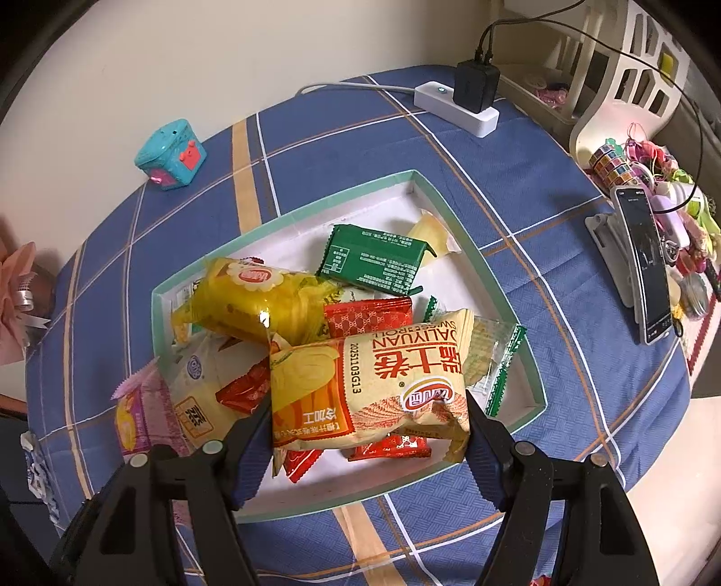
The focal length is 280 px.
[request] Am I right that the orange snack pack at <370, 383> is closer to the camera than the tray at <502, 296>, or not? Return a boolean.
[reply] True
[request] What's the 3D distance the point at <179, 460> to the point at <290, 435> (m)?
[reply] 0.041
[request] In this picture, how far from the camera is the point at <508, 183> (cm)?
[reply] 24.9
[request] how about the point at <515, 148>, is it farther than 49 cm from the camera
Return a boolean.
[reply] False
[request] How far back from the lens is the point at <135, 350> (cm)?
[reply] 24.0
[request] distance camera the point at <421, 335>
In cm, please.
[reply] 10.0
